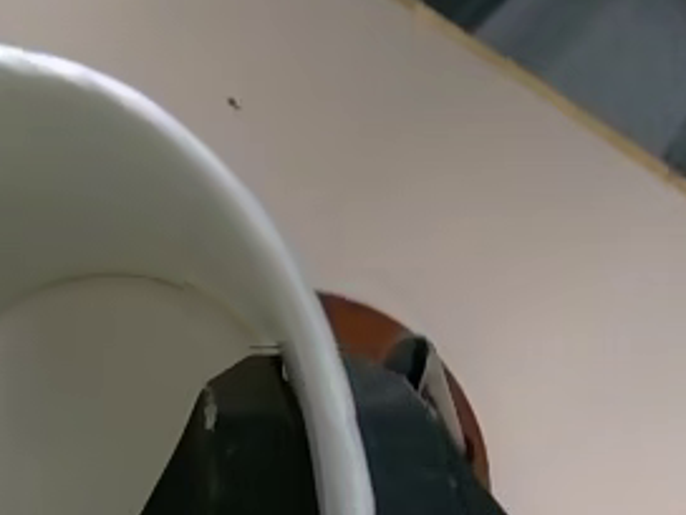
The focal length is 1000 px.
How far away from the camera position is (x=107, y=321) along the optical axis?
120 millimetres

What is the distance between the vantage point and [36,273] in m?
0.12

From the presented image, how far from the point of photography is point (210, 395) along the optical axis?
2.83 inches

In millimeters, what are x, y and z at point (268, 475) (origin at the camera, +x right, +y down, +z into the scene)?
(-5, 15, 66)

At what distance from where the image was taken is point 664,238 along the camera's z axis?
0.840ft

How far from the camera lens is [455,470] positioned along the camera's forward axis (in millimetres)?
67

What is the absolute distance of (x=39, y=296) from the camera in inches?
4.75

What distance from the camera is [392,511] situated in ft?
0.21

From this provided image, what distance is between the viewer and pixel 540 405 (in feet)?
0.81

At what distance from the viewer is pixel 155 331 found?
0.12 metres
